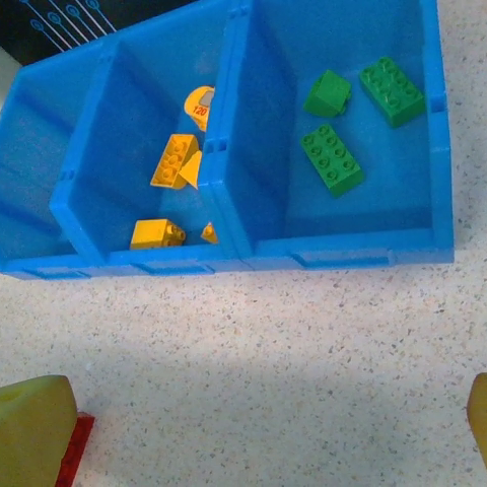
Q1. If one sentence says the green brick located at x=340, y=171 is not left of centre and another says the green brick located at x=340, y=171 is not right of centre, which sentence is correct, the first or the second?
A1. the first

Q2. From which side of the photo should a sideways-moving cover start so that the yellow brick located at x=153, y=233 stays visible longer than the green brick located at x=340, y=171, right or left?
A2. right

